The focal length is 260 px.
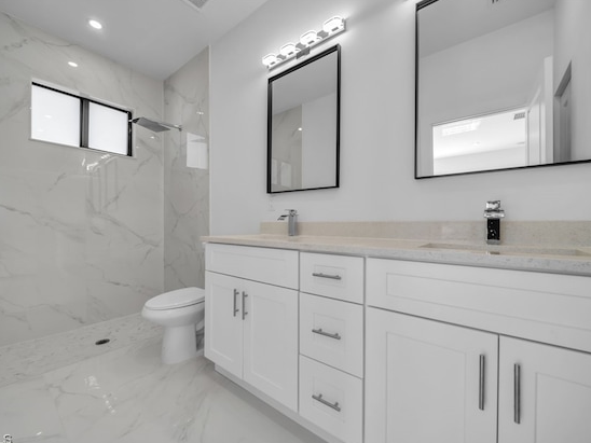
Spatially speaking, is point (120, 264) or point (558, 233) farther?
point (120, 264)

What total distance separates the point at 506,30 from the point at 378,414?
1715 millimetres

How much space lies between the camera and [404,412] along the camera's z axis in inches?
36.4

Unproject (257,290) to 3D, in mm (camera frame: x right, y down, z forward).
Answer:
(-206, 363, 1364)

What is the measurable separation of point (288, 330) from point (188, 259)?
6.11 feet

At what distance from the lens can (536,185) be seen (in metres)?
1.18

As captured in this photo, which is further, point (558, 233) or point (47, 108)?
point (47, 108)

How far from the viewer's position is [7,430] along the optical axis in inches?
47.0

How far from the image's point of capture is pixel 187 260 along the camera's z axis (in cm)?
273

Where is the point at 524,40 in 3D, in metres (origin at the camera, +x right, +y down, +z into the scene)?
(0.99, -0.78, 1.20)

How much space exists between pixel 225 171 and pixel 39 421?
6.41 feet

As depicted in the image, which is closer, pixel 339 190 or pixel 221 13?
pixel 339 190

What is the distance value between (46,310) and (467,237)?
3.21 meters

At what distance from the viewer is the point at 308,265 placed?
3.86ft

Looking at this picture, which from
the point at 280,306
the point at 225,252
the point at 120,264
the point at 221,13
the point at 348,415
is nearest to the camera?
the point at 348,415

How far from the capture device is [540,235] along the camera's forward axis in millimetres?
1149

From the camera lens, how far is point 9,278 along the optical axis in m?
2.02

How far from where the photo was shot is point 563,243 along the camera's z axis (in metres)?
1.11

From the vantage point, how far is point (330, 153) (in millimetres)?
1732

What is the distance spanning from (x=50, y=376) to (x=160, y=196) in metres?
1.91

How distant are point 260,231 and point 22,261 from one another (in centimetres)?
202

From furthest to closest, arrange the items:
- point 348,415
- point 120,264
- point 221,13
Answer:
point 120,264 → point 221,13 → point 348,415

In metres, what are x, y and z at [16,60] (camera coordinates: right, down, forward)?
(-2.31, -1.33, 2.07)
